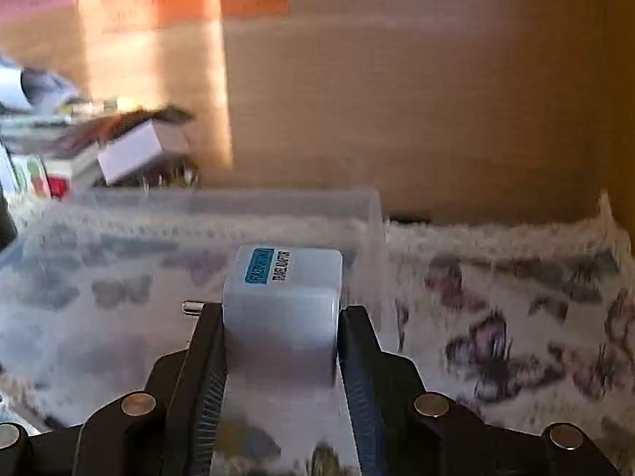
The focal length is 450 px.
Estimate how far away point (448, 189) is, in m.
0.438
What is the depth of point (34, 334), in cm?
29.7
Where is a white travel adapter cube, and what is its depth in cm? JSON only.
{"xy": [285, 304], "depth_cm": 10.6}
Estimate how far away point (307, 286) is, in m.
0.107
